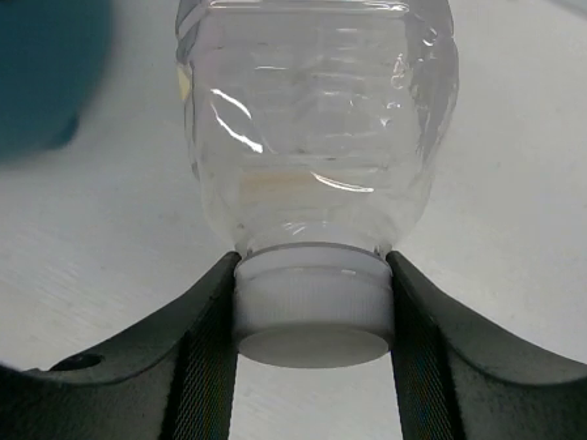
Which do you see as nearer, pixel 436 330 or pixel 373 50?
pixel 436 330

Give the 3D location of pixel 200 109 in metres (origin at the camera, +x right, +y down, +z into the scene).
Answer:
(-0.026, -0.032, 0.146)

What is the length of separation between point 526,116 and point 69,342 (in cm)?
34.3

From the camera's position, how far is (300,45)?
0.479 ft

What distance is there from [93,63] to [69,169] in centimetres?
8.0

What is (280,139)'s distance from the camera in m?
0.141

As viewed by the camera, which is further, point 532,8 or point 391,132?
point 532,8

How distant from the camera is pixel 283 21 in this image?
14.7 centimetres

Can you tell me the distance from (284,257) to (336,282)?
0.014m

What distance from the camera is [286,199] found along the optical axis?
0.452 ft

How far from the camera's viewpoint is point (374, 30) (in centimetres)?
14.8

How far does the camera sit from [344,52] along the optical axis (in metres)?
0.146

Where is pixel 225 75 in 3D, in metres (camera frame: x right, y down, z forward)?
(-0.019, -0.041, 0.145)

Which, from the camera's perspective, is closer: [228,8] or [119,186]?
[228,8]

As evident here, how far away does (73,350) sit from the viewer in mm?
348

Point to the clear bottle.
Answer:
[317,67]

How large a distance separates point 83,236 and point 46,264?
30mm

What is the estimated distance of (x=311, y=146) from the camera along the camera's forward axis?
0.141 m
